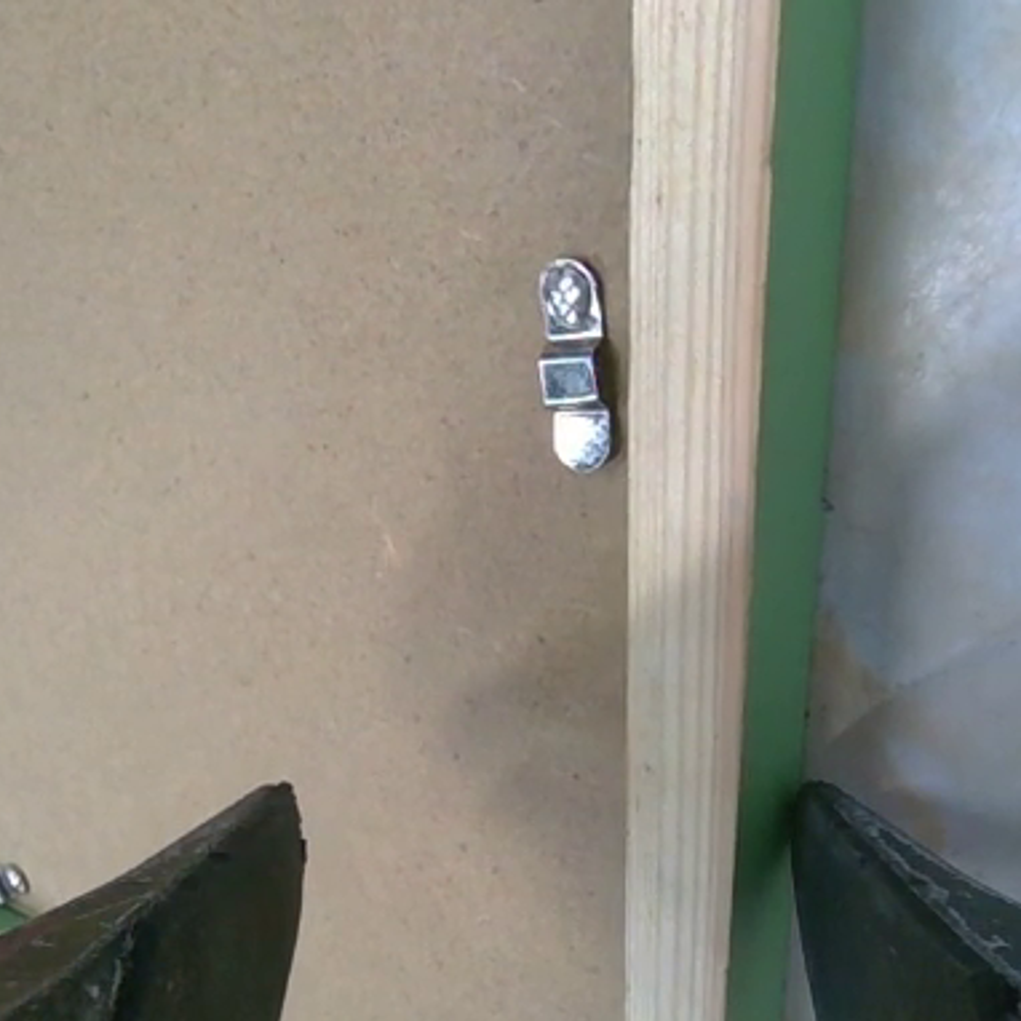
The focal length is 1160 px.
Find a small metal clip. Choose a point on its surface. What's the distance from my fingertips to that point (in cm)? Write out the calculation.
Where the fingertips would meet: pixel (547, 809), depth ~ 14.9 cm
Small metal clip: pixel (573, 399), depth ~ 13.9 cm
Ahead = object depth - fingertip depth = 13.9 - 14.9 = -1.0 cm
Right of the fingertips ~ 0.3 cm
Down from the fingertips ~ -5.1 cm
Distance = sqrt(ahead**2 + right**2 + down**2) = sqrt((-1.0)**2 + 0.3**2 + (-5.1)**2) = 5.2 cm
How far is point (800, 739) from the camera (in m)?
0.141
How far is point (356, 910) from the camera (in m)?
0.199
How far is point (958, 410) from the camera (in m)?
0.115
